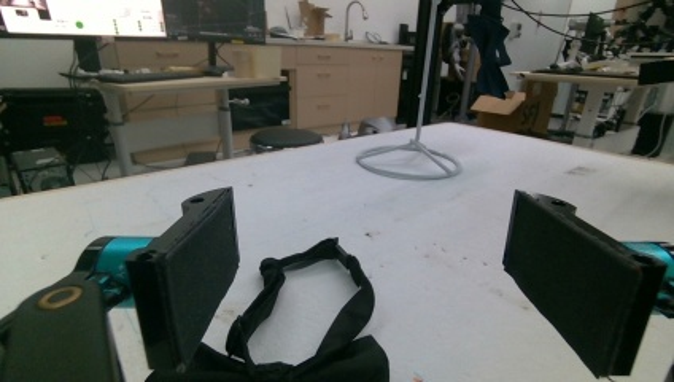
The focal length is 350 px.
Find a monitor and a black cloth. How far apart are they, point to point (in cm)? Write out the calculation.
Monitor: pixel (204, 19), depth ≈ 172.4 cm
Black cloth: pixel (350, 360), depth ≈ 14.6 cm
Offset in the image plane ≈ 115.0 cm
Depth offset = 172.4 − 14.6 = 157.8 cm
Total distance = √(offset in the image plane² + depth offset²) = √(115.0² + 157.8²) = 195.3 cm
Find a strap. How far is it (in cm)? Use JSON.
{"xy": [352, 319], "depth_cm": 17.2}
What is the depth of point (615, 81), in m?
1.54
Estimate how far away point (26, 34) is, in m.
1.22
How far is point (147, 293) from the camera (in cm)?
6.0
